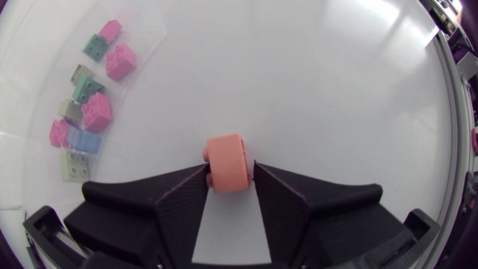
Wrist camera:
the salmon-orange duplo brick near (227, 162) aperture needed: 2.1 cm
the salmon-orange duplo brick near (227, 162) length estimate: 3.2 cm
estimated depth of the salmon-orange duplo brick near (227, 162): 9.0 cm
